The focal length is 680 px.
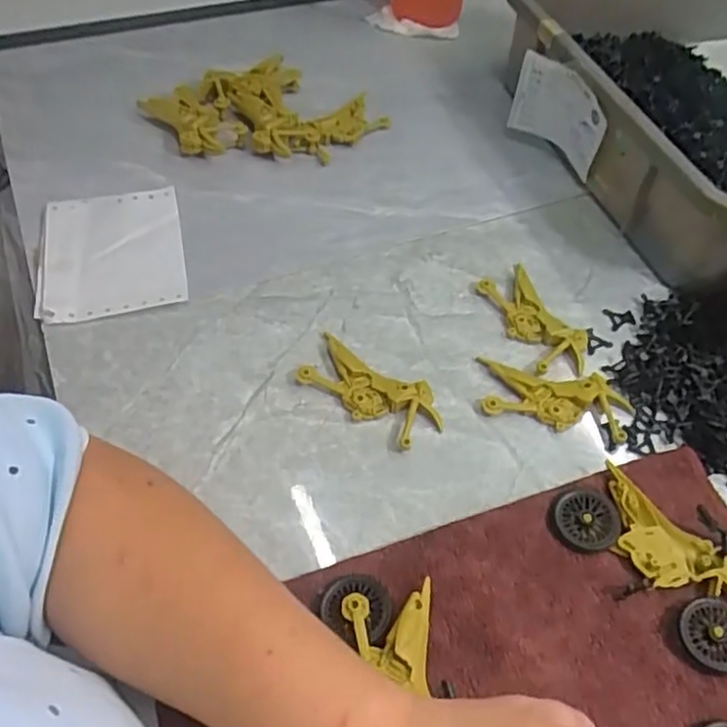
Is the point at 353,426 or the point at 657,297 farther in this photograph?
the point at 657,297

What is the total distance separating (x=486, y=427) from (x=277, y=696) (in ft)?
0.764

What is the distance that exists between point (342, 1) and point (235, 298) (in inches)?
18.98

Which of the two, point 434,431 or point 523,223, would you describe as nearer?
point 434,431

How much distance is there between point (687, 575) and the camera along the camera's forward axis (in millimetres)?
382

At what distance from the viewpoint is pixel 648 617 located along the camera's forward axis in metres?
0.372

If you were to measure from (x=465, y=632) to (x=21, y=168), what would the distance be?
0.529m

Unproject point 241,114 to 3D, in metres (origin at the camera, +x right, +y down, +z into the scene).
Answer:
(-0.116, -0.237, 0.651)

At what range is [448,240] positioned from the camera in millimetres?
560

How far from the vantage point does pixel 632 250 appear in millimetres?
563

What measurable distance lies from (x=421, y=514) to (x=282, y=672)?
15.4 centimetres

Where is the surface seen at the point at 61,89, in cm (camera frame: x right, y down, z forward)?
(-31.2, -28.3, 70.7)

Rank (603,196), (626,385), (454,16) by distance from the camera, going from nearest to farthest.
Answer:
(626,385), (603,196), (454,16)

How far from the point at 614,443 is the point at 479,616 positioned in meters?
0.152

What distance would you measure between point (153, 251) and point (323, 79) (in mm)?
323

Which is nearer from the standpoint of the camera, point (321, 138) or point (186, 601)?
point (186, 601)

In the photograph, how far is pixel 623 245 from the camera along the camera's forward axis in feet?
1.845

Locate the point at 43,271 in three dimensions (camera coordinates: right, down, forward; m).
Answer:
(-0.238, -0.069, 0.509)

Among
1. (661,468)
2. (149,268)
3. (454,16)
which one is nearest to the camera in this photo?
(661,468)

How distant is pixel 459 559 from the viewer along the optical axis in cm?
38.8

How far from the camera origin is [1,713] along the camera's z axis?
22.2 centimetres

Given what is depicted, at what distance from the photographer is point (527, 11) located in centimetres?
64.4

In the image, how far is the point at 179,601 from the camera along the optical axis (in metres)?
0.289
